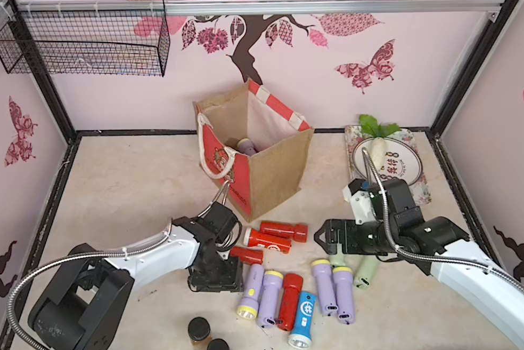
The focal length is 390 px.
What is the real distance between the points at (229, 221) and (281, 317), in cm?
25.4
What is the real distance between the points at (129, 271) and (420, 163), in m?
0.926
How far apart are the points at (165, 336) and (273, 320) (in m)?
0.238
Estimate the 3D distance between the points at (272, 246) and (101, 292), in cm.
54.9
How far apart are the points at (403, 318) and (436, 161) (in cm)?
50.6
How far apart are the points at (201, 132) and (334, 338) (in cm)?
56.6
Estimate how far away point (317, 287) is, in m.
0.892
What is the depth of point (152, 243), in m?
0.565
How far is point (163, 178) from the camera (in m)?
1.122
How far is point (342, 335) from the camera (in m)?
0.841
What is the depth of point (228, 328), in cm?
85.5
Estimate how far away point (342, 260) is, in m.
0.928
